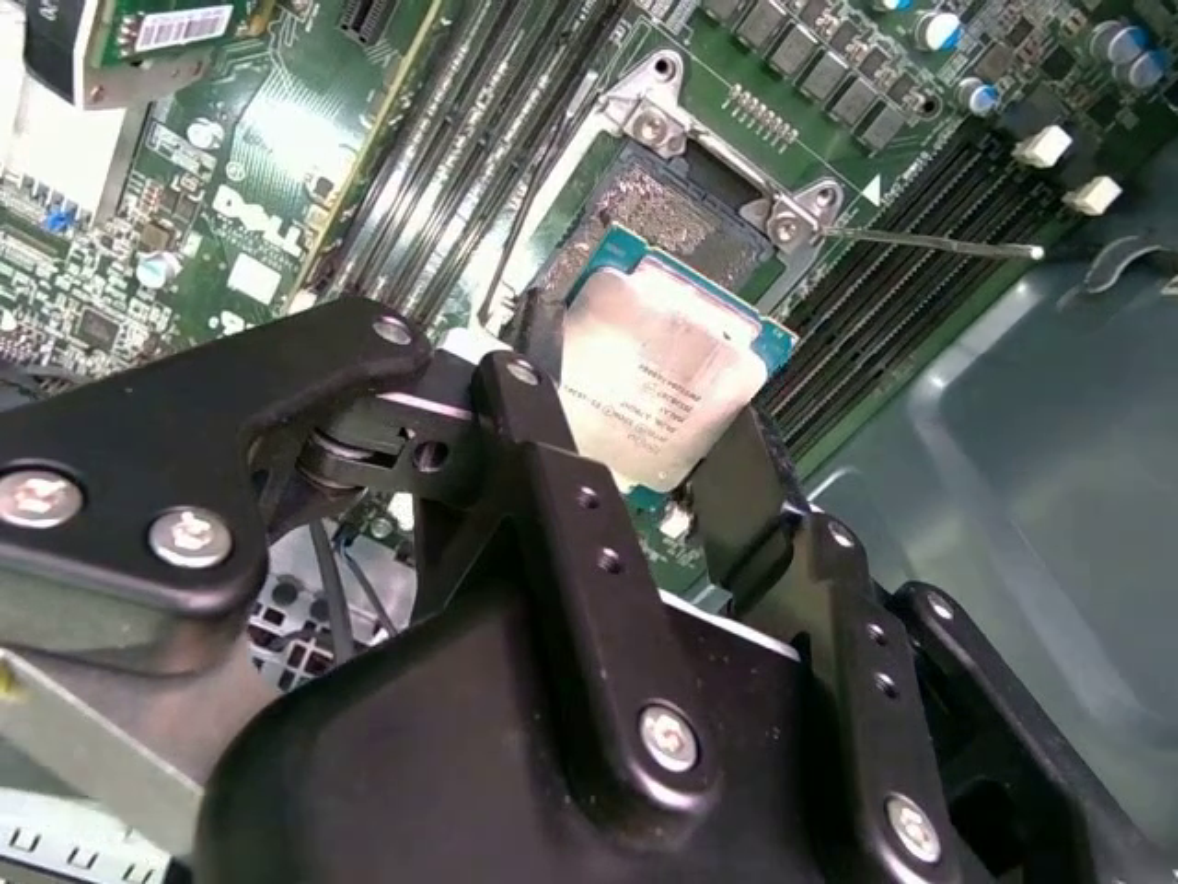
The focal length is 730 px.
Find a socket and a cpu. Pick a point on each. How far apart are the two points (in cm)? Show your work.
Socket: at (685, 194), depth: about 19.9 cm
Cpu: at (672, 360), depth: about 15.0 cm
Offset across the image: about 5.1 cm
Depth offset = 19.9 - 15.0 = 4.9 cm
Total distance = sqrt(offset across the image^2 + depth offset^2) = sqrt(5.1^2 + 4.9^2) = 7.1 cm
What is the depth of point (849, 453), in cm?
24.2
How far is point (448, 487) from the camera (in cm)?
11.2
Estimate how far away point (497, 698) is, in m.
0.067
